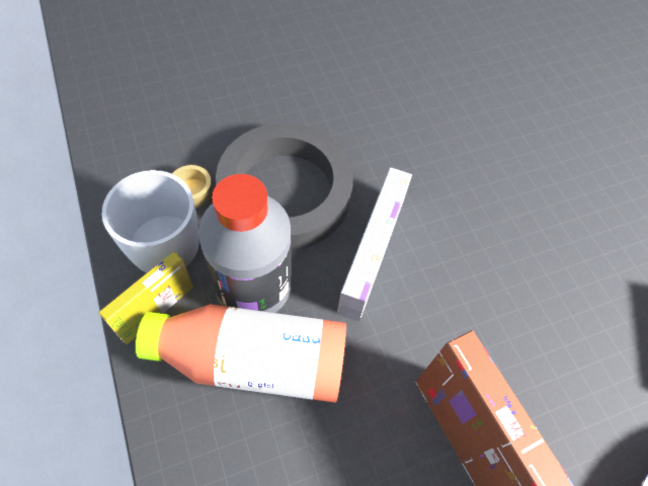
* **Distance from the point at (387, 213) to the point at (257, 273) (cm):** 11.7
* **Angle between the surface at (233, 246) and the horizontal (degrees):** 58
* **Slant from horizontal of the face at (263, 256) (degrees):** 58
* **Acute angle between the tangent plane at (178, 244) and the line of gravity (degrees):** 2
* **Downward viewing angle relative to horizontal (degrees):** 61
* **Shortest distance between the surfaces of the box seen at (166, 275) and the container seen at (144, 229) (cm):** 0.5
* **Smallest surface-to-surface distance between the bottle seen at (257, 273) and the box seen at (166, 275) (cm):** 1.6
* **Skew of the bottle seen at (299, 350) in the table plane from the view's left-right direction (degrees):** 7
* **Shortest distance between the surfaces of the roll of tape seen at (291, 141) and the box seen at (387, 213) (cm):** 2.1
